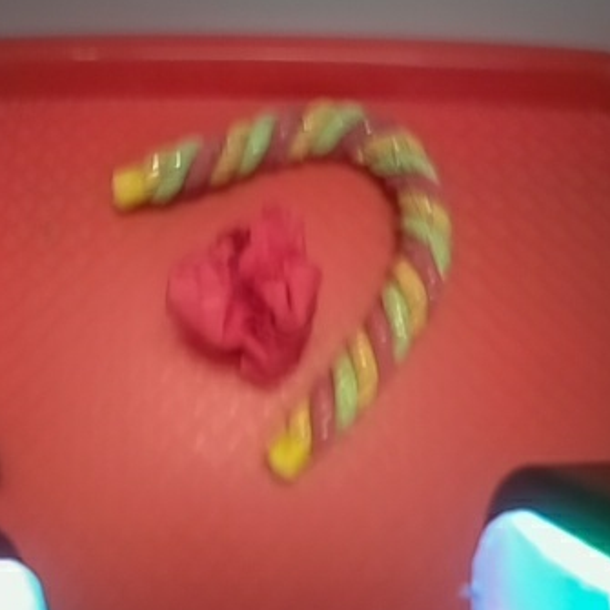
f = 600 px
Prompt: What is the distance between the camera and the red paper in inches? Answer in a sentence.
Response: Seen from the camera, the red paper lies at a depth of 7.1 inches.

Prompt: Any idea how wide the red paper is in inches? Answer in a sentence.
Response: Measured across, the red paper comes to 1.7 inches.

